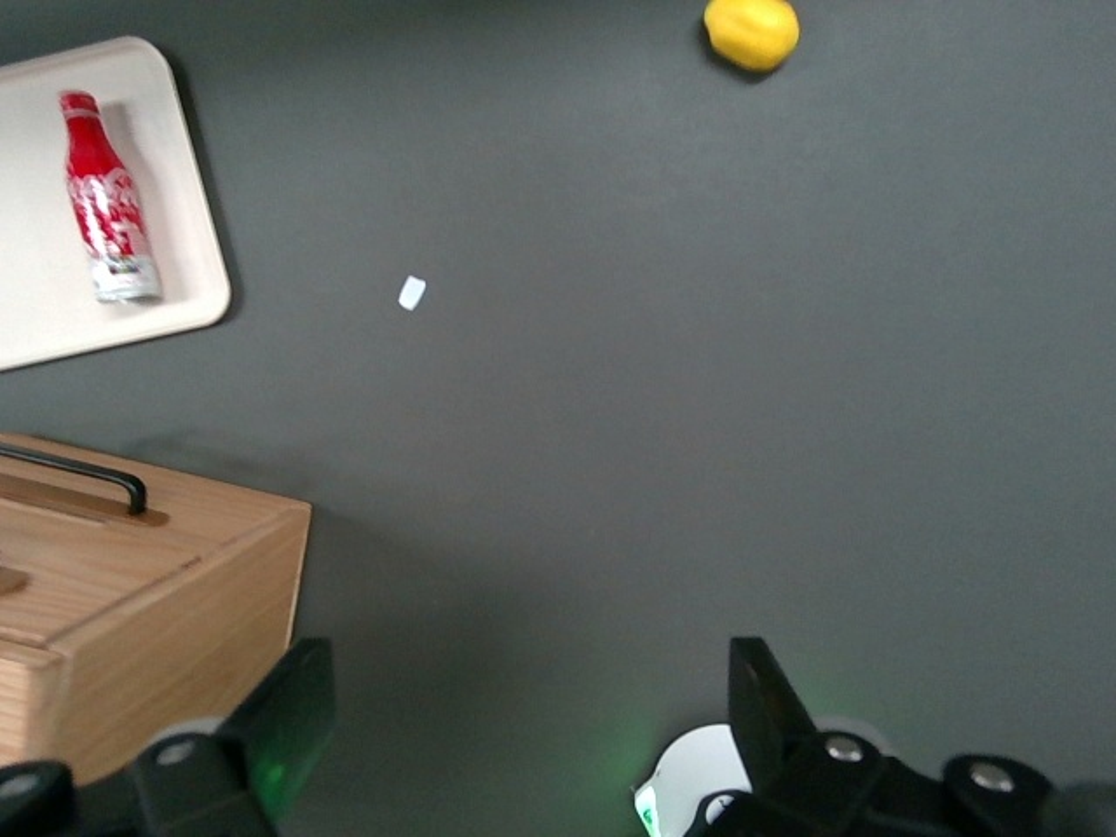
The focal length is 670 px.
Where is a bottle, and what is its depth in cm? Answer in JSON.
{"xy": [107, 196], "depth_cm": 60.8}
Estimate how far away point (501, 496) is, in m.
0.668
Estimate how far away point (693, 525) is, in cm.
66.2
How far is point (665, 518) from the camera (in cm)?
66.2
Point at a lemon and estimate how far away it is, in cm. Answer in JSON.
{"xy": [752, 30], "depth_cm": 55.3}
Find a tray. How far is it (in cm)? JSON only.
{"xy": [70, 316], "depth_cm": 66.7}
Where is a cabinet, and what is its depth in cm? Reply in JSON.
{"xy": [122, 593], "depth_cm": 44.1}
